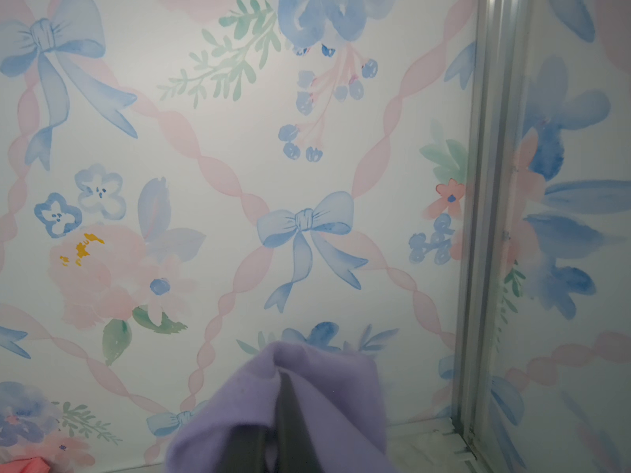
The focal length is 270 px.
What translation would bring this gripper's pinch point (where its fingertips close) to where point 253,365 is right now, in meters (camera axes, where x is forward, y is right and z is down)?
(0.007, -0.007, -0.004)

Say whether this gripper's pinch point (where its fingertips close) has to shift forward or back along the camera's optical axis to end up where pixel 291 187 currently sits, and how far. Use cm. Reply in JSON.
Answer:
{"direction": "forward", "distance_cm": 27.8}

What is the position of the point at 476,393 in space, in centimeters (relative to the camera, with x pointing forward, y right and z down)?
(50.0, 26.4, 24.7)

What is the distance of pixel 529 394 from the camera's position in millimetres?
418

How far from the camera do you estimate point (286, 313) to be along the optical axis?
0.428 meters

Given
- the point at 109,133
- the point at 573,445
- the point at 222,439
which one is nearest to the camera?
the point at 222,439

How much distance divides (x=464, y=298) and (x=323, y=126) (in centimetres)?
33.2

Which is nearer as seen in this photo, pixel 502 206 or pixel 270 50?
pixel 270 50

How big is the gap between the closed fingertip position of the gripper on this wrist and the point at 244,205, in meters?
0.300

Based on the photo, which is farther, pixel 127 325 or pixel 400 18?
pixel 127 325

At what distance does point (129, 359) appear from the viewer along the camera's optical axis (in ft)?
1.312

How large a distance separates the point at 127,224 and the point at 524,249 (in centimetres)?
52.8

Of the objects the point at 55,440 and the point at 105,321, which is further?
the point at 55,440

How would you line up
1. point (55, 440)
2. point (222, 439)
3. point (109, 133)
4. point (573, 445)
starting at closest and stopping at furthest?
1. point (222, 439)
2. point (109, 133)
3. point (573, 445)
4. point (55, 440)

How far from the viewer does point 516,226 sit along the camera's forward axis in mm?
389

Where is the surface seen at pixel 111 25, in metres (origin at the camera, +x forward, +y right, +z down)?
(0.273, -0.239, -0.233)

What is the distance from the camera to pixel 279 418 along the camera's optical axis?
2.93 inches

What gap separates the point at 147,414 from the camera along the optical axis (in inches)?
17.16

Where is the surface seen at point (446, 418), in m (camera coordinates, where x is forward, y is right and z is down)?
(0.544, 0.237, 0.319)

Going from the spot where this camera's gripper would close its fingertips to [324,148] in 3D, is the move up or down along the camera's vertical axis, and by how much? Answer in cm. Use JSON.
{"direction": "up", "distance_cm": 16.2}

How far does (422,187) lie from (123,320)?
49.3cm

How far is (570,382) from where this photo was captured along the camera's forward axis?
35.9cm

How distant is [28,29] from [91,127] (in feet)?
0.372

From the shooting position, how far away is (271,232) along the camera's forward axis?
38.4 centimetres

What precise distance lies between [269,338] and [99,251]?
0.291 metres

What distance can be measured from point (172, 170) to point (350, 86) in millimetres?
254

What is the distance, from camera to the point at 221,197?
0.356m
